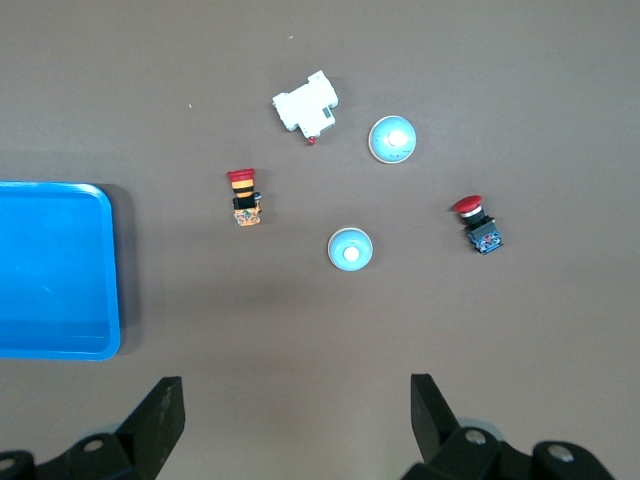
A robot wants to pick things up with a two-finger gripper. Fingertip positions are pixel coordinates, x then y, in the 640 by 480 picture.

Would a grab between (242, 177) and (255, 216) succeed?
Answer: No

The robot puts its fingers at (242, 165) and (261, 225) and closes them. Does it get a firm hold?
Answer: Yes

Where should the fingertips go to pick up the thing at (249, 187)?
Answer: [[229, 199], [269, 194]]

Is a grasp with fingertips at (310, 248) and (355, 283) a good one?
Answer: No

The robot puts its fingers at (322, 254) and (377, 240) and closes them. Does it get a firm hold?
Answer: Yes

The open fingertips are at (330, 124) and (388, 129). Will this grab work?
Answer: No

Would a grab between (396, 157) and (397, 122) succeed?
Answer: No

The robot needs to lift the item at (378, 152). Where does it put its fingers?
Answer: [[377, 113], [405, 166]]

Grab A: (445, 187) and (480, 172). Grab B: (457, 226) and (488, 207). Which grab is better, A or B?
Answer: B

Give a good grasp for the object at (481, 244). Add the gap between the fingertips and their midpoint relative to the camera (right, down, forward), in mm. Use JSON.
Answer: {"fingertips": [[457, 232], [494, 213]], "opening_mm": 58, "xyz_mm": [218, -26, 547]}

